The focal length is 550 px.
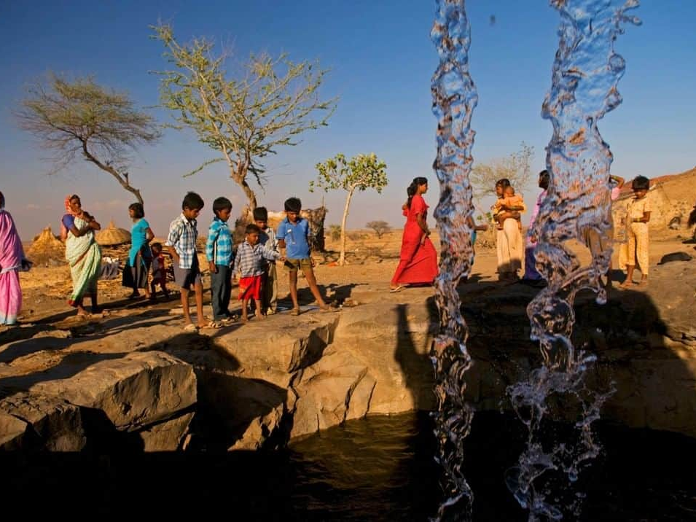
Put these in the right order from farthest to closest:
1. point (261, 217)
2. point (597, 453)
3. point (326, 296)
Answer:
point (326, 296), point (261, 217), point (597, 453)

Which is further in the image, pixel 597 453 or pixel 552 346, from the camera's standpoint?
pixel 552 346

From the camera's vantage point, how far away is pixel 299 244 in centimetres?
652

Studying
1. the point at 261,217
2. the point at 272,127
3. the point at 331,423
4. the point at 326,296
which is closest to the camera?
the point at 331,423

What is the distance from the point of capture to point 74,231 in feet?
22.9

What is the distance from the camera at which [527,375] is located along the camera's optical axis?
5.65 m

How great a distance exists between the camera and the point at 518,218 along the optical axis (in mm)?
6984

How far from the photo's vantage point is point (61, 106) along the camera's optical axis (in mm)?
17599

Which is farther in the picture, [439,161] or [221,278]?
[221,278]

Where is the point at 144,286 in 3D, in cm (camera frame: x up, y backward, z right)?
(-40, -843, -312)

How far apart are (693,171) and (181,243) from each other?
19354 mm

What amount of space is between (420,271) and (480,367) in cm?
180

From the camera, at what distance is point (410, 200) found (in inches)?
274

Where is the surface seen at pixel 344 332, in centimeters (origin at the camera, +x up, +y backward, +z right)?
(-77, -590, -4)

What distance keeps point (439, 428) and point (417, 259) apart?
8.37 feet

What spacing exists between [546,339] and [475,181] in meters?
24.2

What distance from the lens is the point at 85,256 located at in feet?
23.3

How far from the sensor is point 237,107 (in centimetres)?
1399

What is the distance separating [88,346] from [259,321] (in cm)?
172

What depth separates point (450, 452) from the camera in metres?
4.61

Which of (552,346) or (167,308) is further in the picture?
(167,308)

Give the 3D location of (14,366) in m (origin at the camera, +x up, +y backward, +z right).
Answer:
(-0.81, -4.21, -2.56)

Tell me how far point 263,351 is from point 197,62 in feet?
35.3
